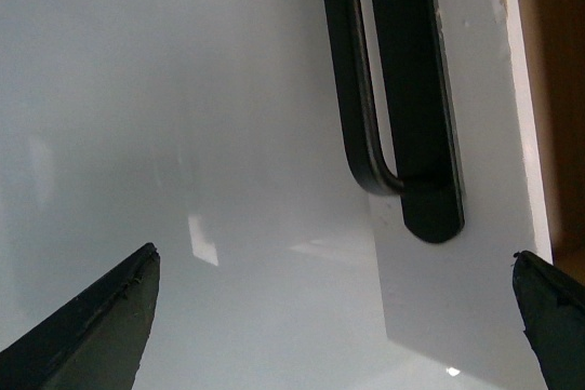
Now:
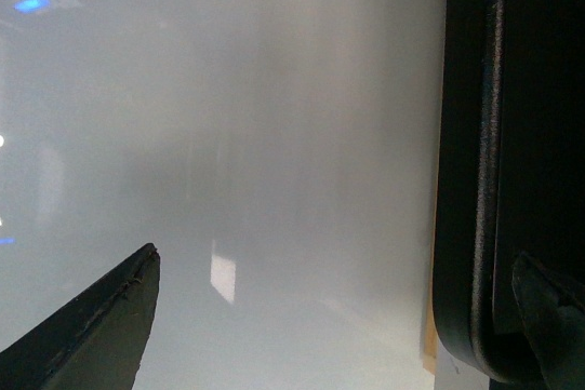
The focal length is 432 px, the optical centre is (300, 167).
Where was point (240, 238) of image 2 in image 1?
[212, 210]
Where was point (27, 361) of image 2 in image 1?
on the gripper
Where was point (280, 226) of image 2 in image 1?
[243, 193]
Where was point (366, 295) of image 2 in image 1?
[329, 236]
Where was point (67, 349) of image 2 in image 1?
on the gripper
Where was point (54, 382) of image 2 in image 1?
on the gripper
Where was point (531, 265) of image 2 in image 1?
on the gripper
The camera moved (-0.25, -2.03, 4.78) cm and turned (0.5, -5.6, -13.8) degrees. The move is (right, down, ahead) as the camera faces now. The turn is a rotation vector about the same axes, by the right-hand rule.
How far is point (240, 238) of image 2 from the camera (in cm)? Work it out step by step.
In image 1: (212, 210)
Lens distortion: small
Without the rotation = (212, 210) rotated by (-0.5, 5.6, 13.8) degrees = (247, 196)
Shift in y = 196 - 238 = -42 px
Pixels from centre = 196 - 167 = 29 px
Depth = (focal length * move down - pixels from centre * move ahead) / shift = (432 * (-2.03) - 29 * 4.78) / (-42) = (-876.96 - 138.62) / (-42) = -1015.58 / (-42) = 24.2 cm
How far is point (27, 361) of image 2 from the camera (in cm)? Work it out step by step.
In image 1: it moves with the camera, so can't triangulate
Depth by eye: about 6.4 cm
